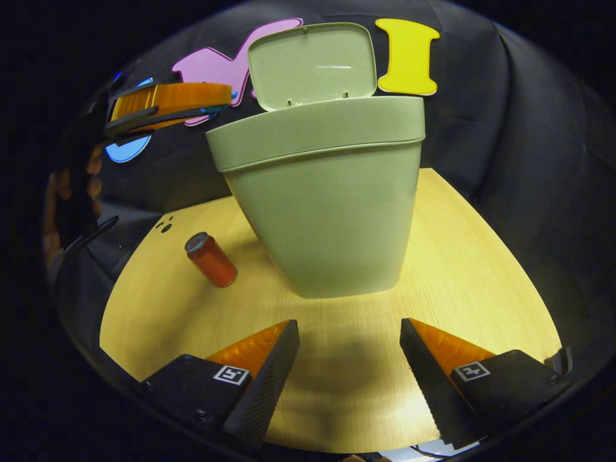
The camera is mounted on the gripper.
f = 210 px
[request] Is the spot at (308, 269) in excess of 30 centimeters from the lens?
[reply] no
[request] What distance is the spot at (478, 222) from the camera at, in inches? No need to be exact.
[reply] Roughly 12 inches.
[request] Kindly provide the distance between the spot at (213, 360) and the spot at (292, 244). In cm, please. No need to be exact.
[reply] Around 16 centimeters, point to point.
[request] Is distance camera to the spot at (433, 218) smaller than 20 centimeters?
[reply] no
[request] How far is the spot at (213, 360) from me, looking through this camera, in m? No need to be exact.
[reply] I'd say 0.08 meters.
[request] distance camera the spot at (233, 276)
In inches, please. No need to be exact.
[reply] Close to 15 inches.
